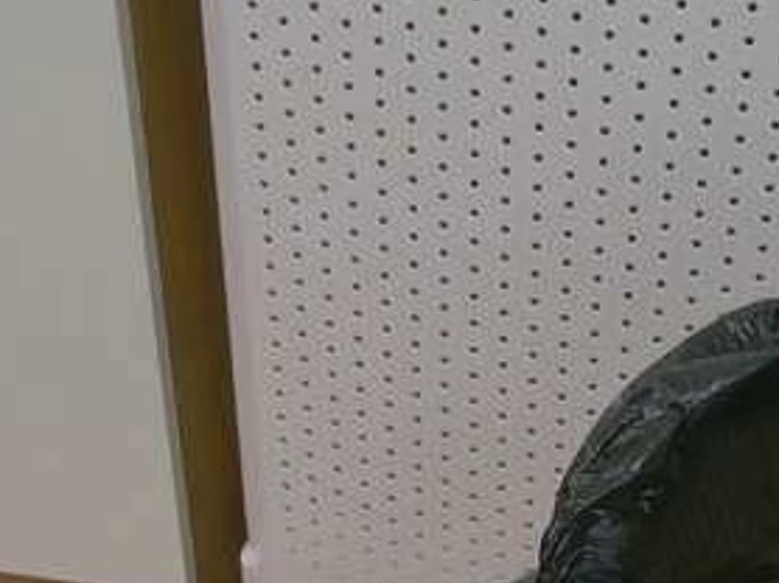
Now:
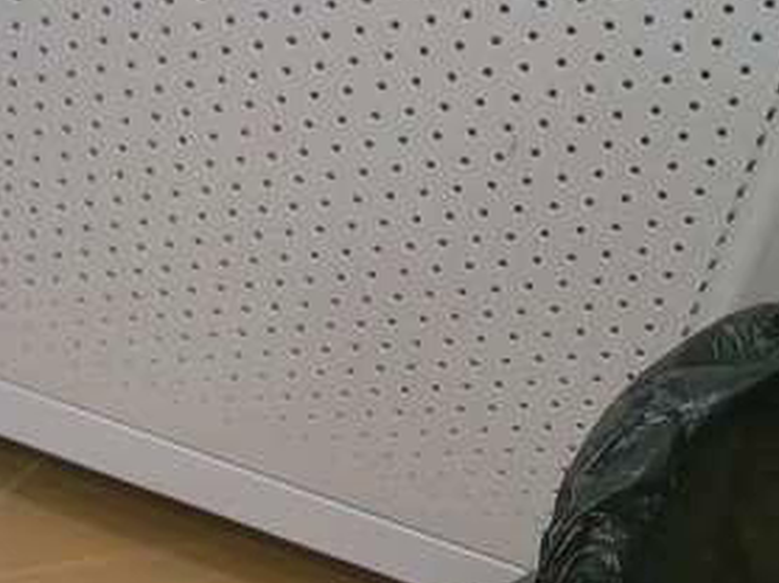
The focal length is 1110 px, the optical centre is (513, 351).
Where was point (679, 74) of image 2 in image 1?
out of view
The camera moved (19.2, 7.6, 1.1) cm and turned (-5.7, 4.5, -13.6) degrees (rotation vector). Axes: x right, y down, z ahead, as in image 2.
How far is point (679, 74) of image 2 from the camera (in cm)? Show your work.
Match in image 1: out of view, so can't triangulate
Depth ~ 53.0 cm
